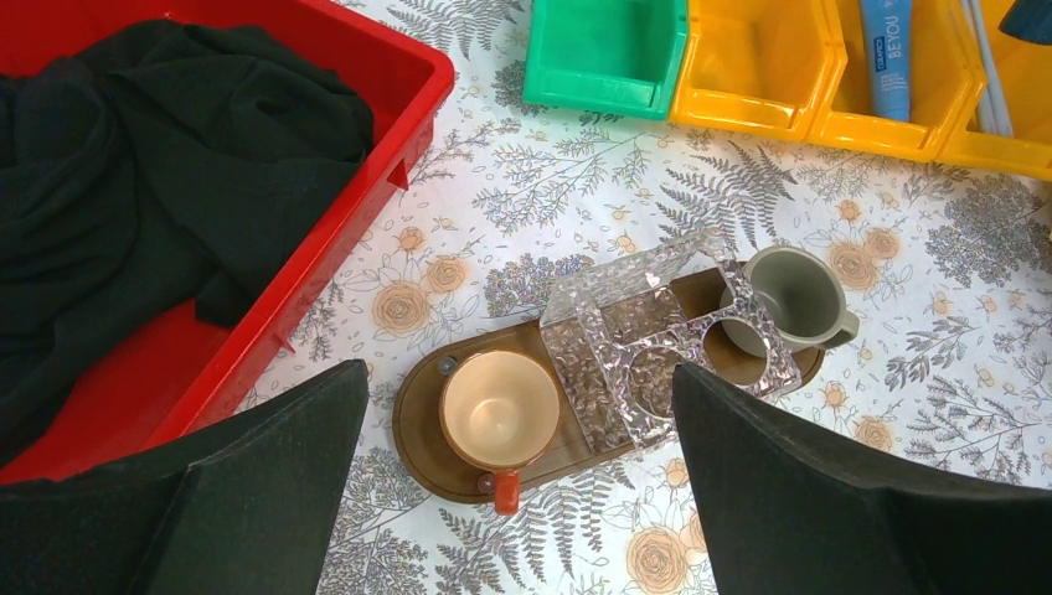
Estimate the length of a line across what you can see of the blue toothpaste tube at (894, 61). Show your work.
Real size ≈ 3.4 cm
Edges: (869, 61), (909, 61)
Size in pixels = 909 − 869 = 40 px
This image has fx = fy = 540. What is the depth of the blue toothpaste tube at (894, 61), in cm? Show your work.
Distance from the camera = focal length × real size / size in pixels = 540 × 3.4 / 40 = 45.9 cm
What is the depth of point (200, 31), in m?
0.340
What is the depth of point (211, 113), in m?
0.339
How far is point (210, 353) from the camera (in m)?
0.342
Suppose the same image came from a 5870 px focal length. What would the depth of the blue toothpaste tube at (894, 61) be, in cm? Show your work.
Distance from the camera = focal length × real size / size in pixels = 5870 × 3.4 / 40 = 498.9 cm
